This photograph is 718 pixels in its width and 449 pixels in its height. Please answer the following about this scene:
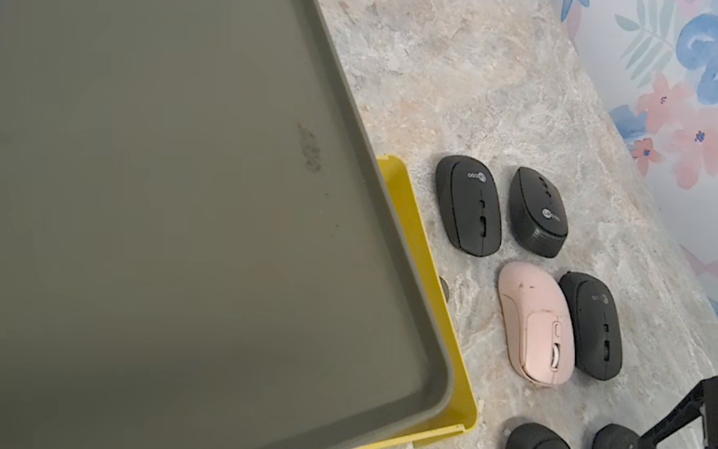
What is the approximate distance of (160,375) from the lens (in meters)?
0.138

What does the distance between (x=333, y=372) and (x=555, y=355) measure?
0.345 metres

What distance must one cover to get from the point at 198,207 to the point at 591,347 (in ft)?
1.408

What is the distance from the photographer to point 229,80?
0.610ft

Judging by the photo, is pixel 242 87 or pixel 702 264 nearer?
pixel 242 87

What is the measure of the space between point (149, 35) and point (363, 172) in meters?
0.082

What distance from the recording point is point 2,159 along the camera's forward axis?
0.142m

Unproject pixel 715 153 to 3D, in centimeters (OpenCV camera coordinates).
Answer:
(44.2, -8.1, 67.9)

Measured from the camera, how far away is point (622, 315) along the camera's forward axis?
559 mm

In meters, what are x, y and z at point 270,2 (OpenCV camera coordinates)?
(-0.034, -0.079, 0.210)

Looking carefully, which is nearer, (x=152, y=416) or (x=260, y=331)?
(x=152, y=416)

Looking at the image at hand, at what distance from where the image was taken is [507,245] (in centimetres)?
52.6

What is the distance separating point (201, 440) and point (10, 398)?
0.043m

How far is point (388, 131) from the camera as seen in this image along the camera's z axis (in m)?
0.516

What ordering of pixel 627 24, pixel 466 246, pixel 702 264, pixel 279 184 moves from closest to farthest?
pixel 279 184 < pixel 466 246 < pixel 702 264 < pixel 627 24

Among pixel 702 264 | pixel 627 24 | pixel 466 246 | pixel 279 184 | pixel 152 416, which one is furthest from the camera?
pixel 627 24

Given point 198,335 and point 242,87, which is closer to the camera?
point 198,335

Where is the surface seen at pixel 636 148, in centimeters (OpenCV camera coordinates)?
(38.5, -9.7, 76.0)

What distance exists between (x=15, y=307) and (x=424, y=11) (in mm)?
573

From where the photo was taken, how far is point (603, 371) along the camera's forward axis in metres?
0.489

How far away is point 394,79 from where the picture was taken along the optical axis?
0.553m

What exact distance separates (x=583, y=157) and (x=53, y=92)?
60.4 centimetres

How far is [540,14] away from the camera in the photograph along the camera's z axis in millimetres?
746
